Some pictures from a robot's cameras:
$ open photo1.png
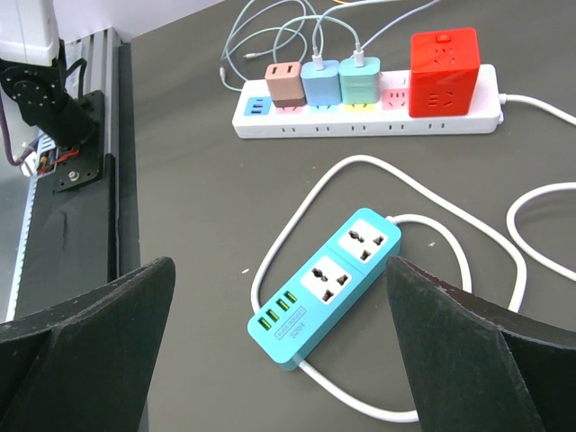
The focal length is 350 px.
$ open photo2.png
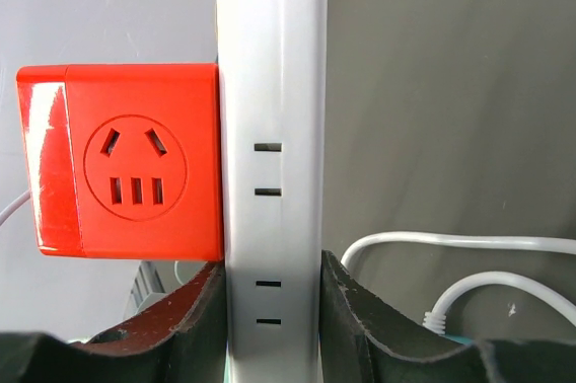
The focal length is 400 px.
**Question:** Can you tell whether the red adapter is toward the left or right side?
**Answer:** left

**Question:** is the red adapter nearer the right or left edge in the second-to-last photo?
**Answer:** right

